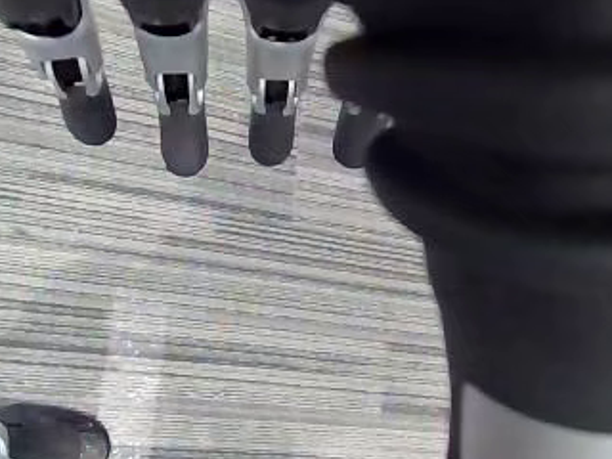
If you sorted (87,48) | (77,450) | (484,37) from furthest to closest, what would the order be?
(77,450) → (87,48) → (484,37)

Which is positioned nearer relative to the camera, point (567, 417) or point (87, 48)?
point (567, 417)

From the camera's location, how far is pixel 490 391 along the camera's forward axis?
0.076 metres

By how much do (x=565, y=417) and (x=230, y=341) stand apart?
53.7 centimetres

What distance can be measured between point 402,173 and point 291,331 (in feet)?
1.829

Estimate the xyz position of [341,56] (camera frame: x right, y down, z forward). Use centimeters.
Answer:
(0.4, -2.1, 7.1)

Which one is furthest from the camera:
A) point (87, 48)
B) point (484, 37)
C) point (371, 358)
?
point (371, 358)

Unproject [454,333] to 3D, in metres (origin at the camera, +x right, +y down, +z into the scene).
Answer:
(0.019, 0.014, 0.077)

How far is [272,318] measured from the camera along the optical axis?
60.8 cm

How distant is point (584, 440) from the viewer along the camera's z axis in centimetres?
7.2

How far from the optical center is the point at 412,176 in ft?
0.228

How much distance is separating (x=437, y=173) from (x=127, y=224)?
0.531 metres

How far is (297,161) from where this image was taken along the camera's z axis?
24.96 inches

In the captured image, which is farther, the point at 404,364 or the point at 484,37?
the point at 404,364

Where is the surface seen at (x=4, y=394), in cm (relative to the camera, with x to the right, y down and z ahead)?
(-27.7, 15.2, 50.9)

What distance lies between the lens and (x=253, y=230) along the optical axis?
0.609 meters

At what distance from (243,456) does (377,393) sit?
16.4cm

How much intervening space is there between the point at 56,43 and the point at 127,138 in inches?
18.00

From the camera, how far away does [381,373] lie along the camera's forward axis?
653 millimetres

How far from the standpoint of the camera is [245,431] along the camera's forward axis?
587mm

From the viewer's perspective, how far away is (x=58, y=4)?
0.111 metres
